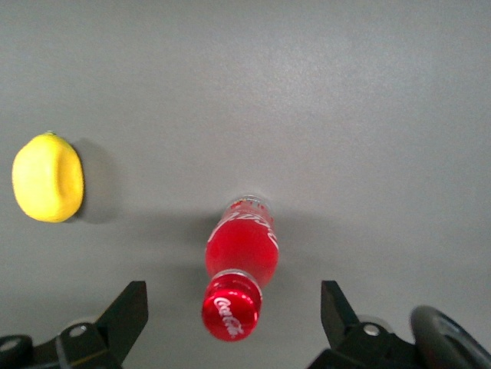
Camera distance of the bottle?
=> 16.8 cm
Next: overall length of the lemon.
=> 8.5 cm
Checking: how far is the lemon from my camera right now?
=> 26.3 cm
